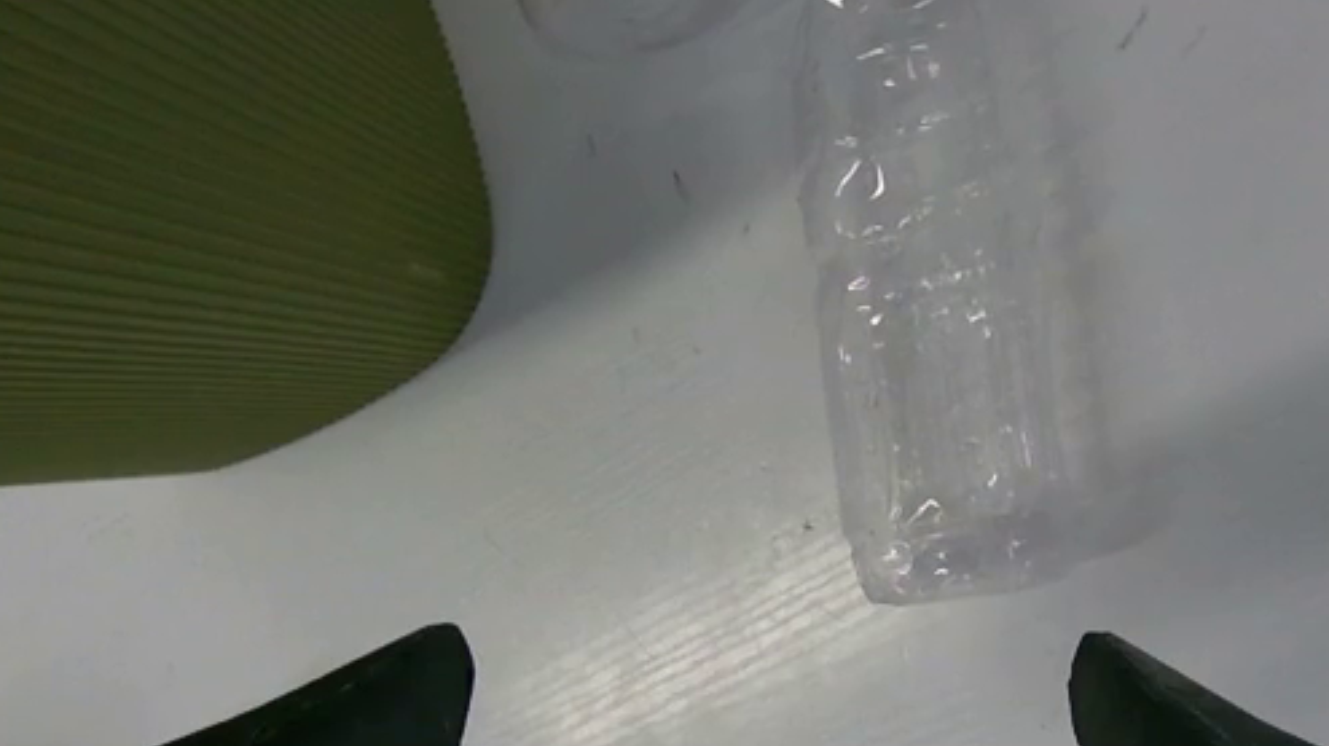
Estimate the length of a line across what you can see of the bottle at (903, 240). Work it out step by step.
Physical size ≈ 6.2 cm
Endpoints: (815, 252), (1012, 226)
Size in the image = sqrt((1012 - 815)^2 + (252 - 226)^2) = 199 px
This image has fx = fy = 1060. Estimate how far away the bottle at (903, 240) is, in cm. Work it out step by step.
Depth = focal length * physical size / size in the image = 1060 * 6.2 / 199 = 33.0 cm
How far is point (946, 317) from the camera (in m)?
0.325
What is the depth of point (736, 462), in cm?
34.7
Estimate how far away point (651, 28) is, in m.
0.350
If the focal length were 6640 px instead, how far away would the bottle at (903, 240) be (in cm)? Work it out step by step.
Depth = focal length * physical size / size in the image = 6640 * 6.2 / 199 = 206.9 cm
